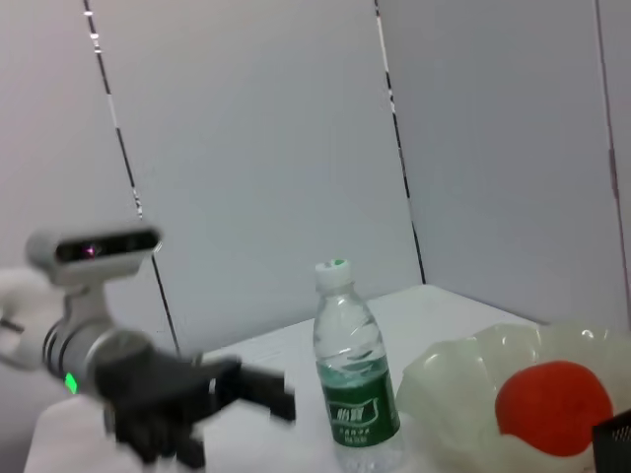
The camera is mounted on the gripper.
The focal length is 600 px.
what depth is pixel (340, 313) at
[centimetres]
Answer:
about 48.0 cm
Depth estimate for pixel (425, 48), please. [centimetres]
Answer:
about 80.4 cm
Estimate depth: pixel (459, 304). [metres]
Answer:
about 0.853 m
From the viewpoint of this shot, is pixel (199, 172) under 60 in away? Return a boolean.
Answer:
true
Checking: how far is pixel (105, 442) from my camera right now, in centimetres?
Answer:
about 66.7 cm
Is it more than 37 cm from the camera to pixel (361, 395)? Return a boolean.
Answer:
true
